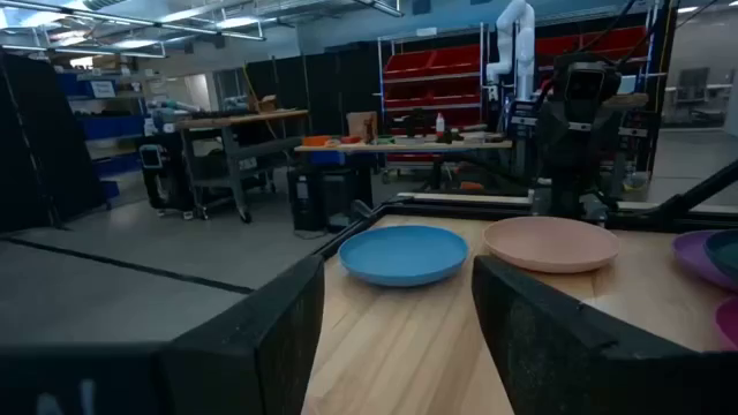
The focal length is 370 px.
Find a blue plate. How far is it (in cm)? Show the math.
Position in the image: (411, 255)
Edges: (339, 256), (466, 256)
Size in the image = 466 - 339 = 127 px
Real size ≈ 19.1 cm
Depth = focal length · real size / size in the image = 370 · 19.1 / 127 = 55.6 cm
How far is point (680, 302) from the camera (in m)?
0.429
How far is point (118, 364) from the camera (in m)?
0.034
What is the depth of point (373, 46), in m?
3.815
